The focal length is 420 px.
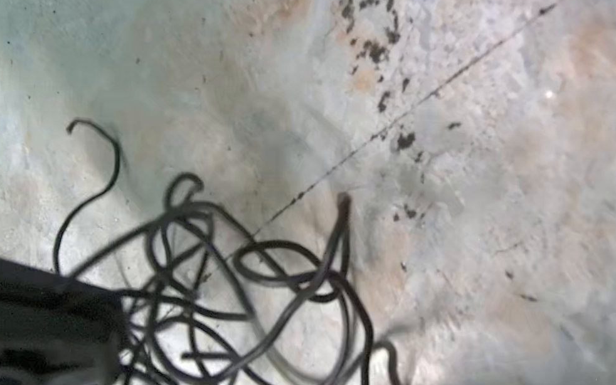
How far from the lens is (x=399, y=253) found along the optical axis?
3.73 inches

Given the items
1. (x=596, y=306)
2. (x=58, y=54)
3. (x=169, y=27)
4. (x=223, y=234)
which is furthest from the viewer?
(x=58, y=54)

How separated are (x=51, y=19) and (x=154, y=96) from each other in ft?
0.336

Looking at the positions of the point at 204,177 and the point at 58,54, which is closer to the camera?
the point at 204,177

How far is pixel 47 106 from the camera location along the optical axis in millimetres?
220

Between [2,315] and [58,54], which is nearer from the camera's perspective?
[2,315]

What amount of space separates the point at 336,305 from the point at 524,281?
0.045 meters

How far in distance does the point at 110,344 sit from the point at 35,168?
0.566 feet

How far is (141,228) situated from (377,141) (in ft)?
0.335

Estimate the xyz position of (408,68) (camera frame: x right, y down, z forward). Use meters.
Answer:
(0.024, -0.027, 0.096)

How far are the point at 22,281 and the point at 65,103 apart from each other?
14.7 centimetres

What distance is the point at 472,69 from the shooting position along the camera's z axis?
0.283 feet

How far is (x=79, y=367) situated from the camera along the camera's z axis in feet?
0.281

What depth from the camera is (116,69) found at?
0.596 feet

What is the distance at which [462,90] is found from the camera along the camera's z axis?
8.8 centimetres

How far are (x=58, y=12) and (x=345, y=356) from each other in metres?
0.209

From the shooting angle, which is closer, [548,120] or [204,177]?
[548,120]

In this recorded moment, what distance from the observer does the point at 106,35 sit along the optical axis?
18.9 centimetres

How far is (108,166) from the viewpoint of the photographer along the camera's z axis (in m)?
0.182

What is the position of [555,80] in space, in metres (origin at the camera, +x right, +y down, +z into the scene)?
(0.047, -0.020, 0.076)

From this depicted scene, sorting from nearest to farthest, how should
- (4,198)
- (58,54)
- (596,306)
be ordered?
(596,306)
(58,54)
(4,198)

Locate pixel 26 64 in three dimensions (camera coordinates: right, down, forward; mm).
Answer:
(-142, -61, 240)

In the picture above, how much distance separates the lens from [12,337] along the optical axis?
3.05 inches
